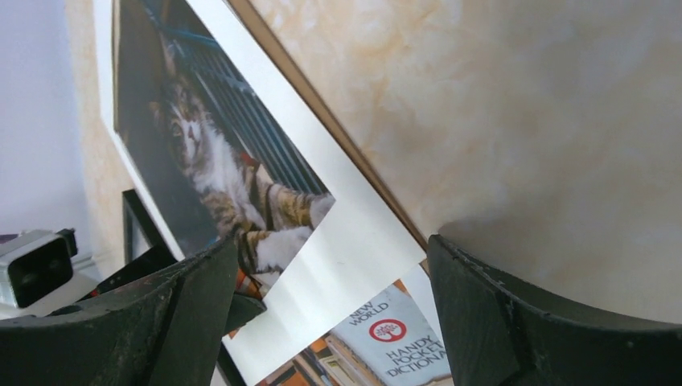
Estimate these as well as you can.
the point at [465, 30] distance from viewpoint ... 11.6cm.
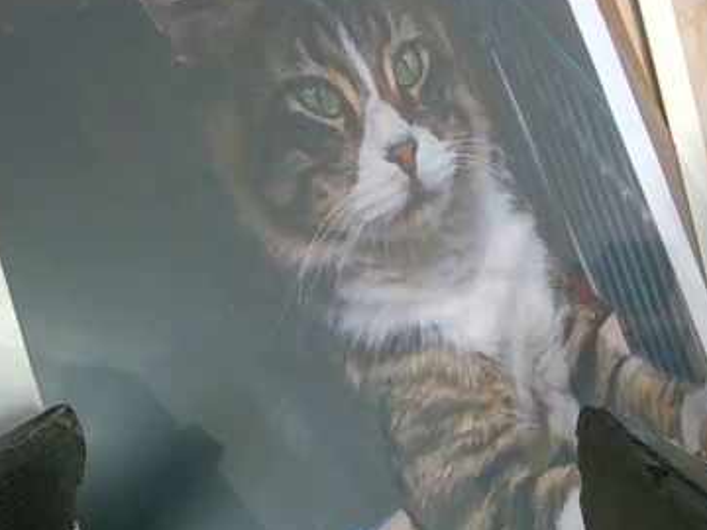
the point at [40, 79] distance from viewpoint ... 16.0cm.
